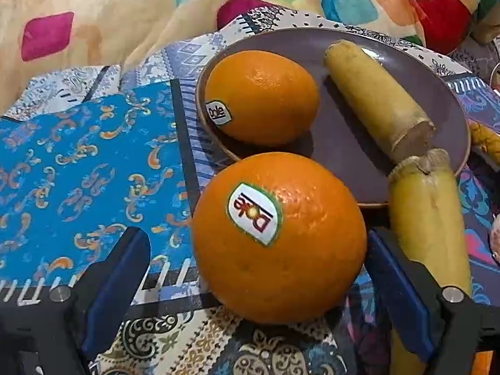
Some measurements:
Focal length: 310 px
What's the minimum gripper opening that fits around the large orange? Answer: 5.9 centimeters
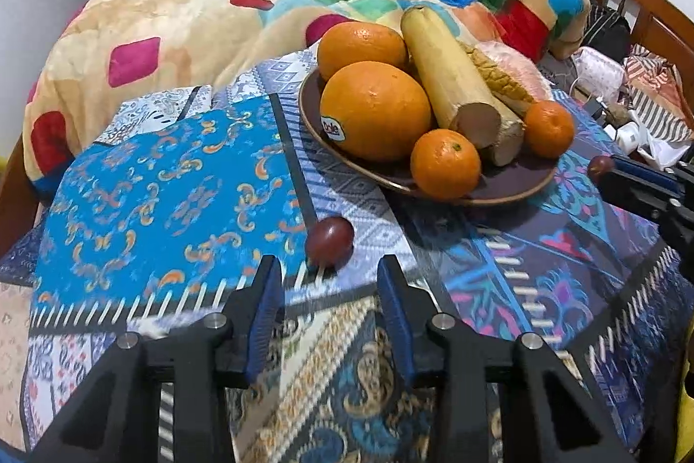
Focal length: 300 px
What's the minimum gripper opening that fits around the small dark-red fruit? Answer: 2.2 centimeters
